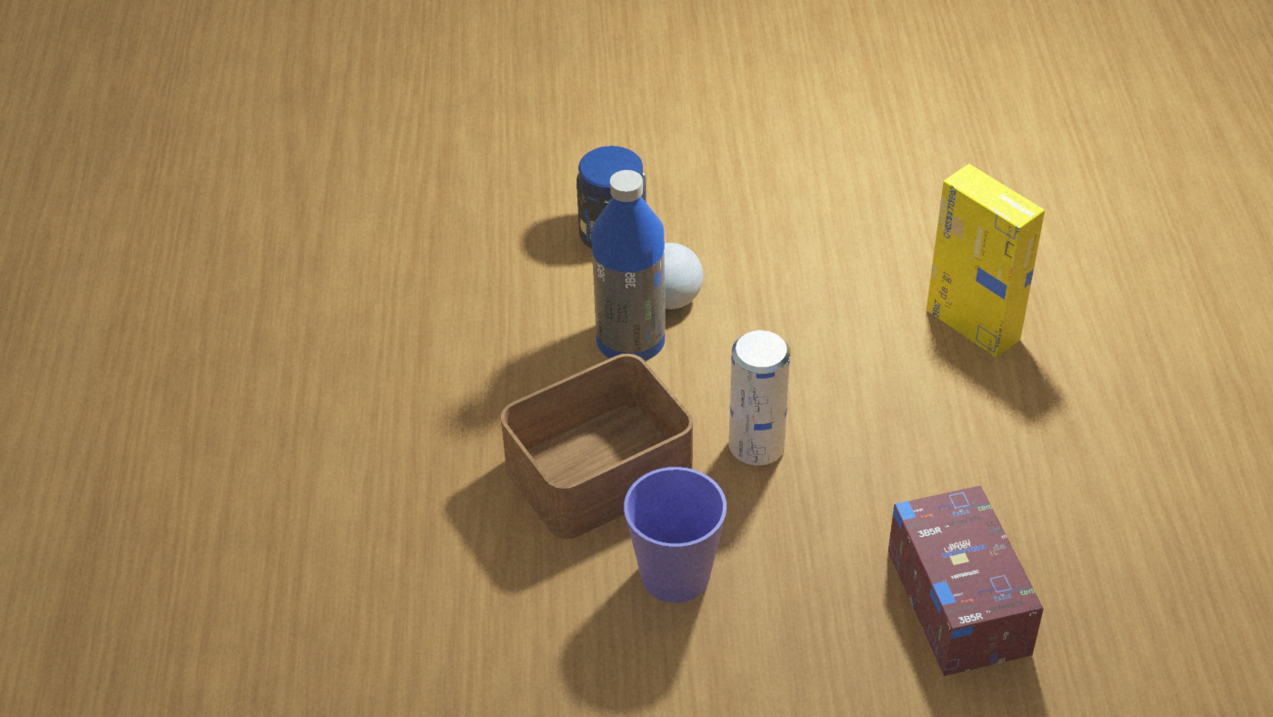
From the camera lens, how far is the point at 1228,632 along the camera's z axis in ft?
5.167

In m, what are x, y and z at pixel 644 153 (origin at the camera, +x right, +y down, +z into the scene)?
(0.009, -0.228, 2.036)

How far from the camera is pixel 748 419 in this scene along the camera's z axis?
166.6cm

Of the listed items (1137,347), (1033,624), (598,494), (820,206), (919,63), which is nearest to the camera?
(1033,624)

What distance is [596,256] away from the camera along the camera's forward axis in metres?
1.732

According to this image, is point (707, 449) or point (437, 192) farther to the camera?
point (437, 192)

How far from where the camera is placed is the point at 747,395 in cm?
164.4

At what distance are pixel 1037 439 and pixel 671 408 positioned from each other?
350 millimetres

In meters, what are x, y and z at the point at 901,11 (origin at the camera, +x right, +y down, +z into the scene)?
(0.321, -0.420, 2.214)

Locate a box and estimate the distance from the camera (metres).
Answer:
[984, 259], 1.745 metres

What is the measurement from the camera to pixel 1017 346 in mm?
1818

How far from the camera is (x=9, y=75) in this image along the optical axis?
7.076ft

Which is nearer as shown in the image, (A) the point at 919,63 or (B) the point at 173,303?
(B) the point at 173,303

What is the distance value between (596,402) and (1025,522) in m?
0.413

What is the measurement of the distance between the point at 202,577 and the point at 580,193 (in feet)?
1.802

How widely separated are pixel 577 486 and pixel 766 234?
1.478ft

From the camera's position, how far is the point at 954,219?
174.9cm

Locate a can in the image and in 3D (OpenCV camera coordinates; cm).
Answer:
(758, 398), at (11.0, 3.6, 164.3)

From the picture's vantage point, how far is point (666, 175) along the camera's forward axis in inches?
79.12
